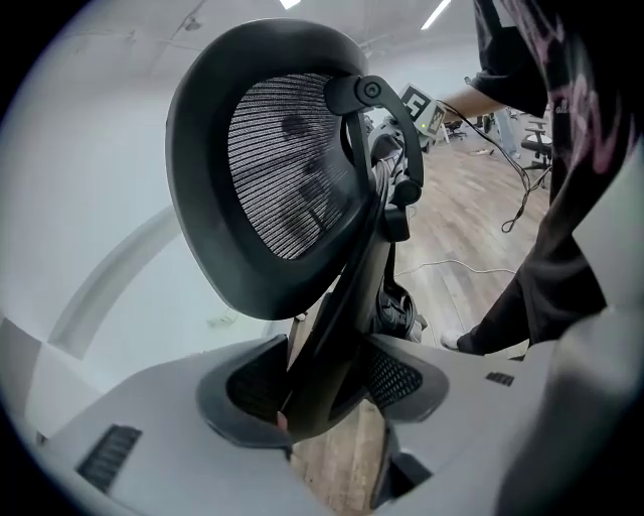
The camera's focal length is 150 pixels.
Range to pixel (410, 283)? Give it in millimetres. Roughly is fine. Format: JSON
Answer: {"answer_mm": 1104}
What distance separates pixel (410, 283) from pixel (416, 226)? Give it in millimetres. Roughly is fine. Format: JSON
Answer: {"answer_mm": 741}
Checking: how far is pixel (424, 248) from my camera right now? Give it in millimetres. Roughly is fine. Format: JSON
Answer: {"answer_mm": 1240}
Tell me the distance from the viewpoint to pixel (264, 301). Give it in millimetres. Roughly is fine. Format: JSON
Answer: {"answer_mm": 98}
